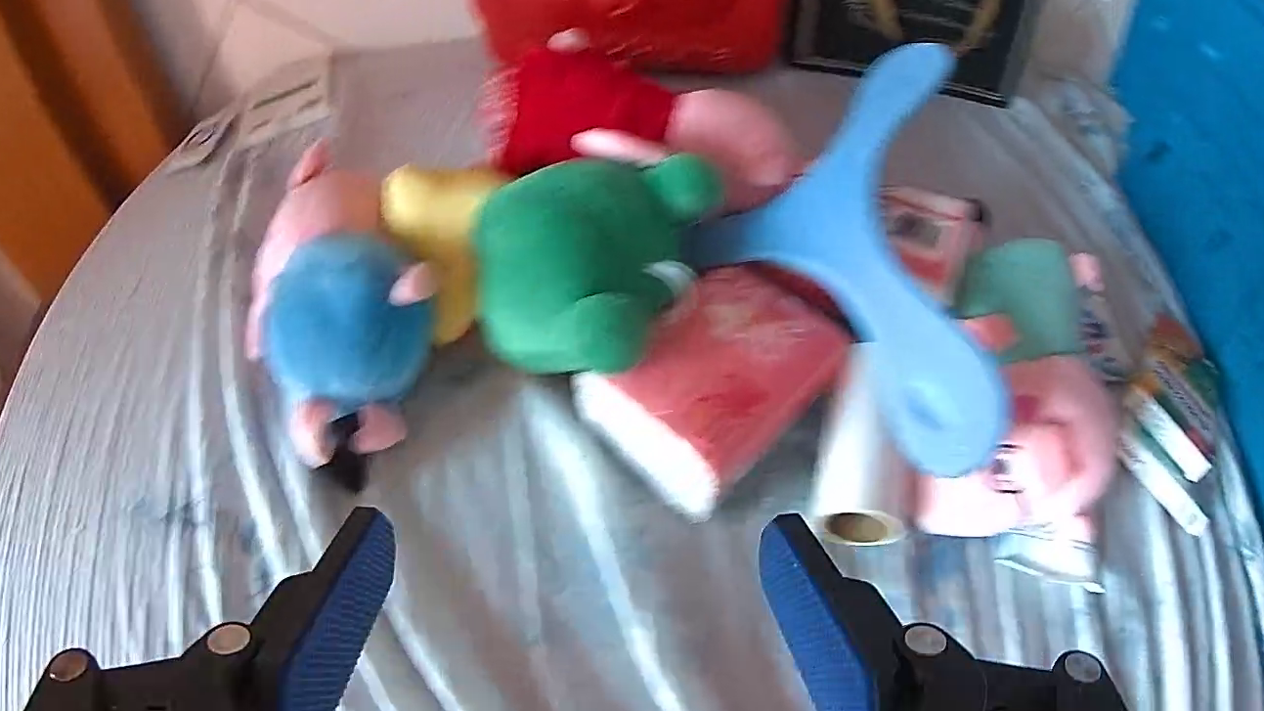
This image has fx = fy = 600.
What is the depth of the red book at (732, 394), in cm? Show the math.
Real size ≈ 7.4 cm
Opposite edges: (660, 326), (778, 437)
Size in the image = sqrt((778 - 660)^2 + (437 - 326)^2) = 162 px
Distance = focal length * real size / size in the image = 600 * 7.4 / 162 = 27.4 cm
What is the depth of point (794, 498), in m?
0.278
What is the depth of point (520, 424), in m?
0.316
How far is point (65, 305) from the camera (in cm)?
42.0
